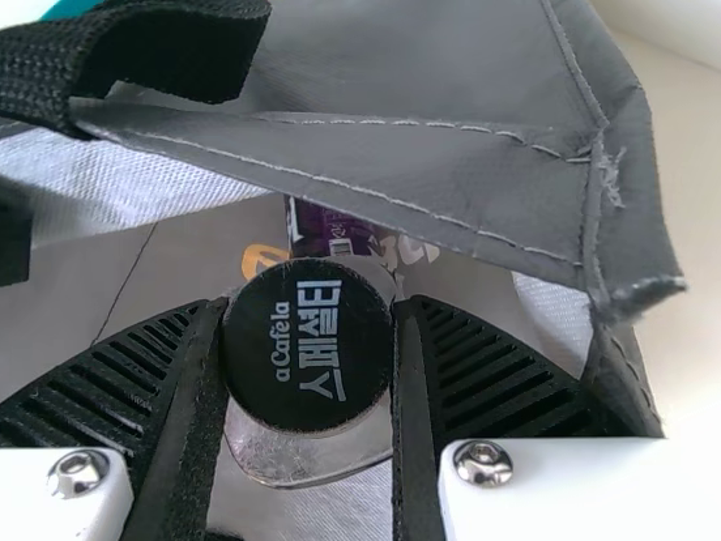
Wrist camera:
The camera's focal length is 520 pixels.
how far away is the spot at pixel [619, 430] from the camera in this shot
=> 7.7 centimeters
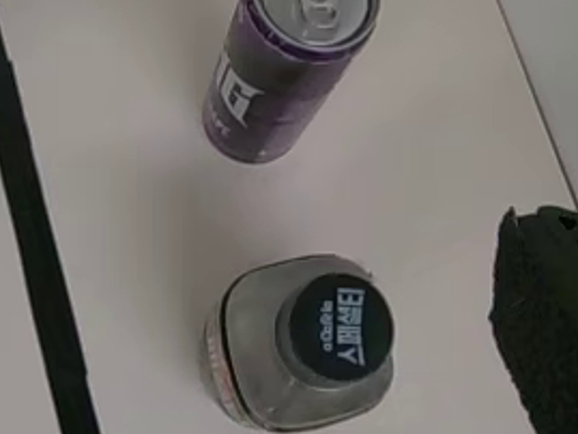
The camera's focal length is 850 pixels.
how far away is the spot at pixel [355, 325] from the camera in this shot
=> 29.7 centimeters
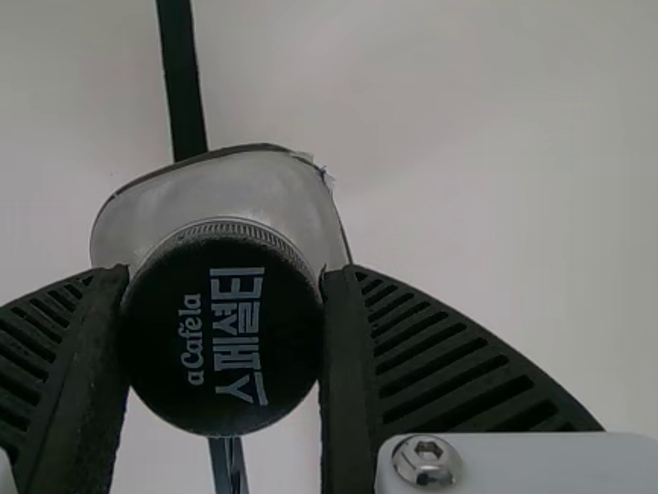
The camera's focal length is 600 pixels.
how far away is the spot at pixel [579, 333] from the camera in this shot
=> 35.7 centimeters
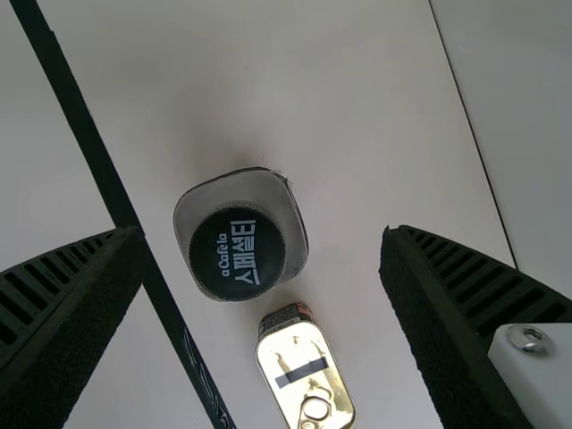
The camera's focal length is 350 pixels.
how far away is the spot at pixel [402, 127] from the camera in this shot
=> 30.9 centimeters
